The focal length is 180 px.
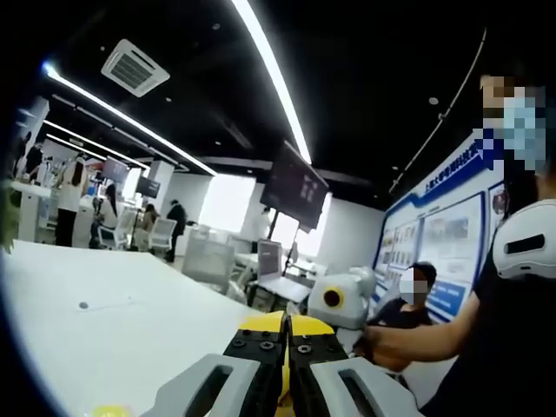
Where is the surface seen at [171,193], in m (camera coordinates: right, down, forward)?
(-4.115, -1.222, 5.503)

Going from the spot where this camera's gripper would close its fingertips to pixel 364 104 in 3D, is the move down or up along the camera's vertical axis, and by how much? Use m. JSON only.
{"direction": "up", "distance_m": 1.504}

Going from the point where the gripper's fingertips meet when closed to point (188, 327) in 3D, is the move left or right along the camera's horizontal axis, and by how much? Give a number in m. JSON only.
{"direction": "left", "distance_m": 0.329}

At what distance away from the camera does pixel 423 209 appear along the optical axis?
2127mm

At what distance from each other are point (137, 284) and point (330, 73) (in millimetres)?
2261

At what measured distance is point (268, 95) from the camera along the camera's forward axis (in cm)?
190.5

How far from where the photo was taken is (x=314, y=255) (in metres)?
4.59

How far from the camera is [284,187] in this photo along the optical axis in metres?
0.93

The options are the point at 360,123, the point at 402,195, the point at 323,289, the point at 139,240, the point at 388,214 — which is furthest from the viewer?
the point at 388,214

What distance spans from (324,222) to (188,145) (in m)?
4.03

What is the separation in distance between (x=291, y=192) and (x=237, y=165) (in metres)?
3.86

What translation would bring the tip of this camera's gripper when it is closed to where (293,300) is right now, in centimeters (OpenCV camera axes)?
(2.9, 30.2, 72.6)

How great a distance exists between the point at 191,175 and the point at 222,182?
1.35 meters

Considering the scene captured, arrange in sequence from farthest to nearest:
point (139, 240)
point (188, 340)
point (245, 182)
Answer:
point (245, 182) > point (139, 240) > point (188, 340)

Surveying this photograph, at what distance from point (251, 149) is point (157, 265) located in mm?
3333

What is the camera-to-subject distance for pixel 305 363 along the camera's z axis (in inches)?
2.18

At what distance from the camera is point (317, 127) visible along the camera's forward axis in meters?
2.42

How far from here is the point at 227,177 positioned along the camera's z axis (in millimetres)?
5372

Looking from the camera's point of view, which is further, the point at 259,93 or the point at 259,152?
the point at 259,152

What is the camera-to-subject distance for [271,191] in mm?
856

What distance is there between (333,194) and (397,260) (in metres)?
2.63

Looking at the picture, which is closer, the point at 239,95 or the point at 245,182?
the point at 239,95

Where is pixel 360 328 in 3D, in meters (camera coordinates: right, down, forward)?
(0.093, 0.130, 0.199)

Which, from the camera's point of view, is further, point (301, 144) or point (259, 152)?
point (259, 152)

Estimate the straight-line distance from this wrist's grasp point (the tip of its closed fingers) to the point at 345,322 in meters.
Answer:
0.12

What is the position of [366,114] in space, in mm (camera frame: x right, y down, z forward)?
(981, -1423, 1833)

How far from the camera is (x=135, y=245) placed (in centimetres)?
241.9
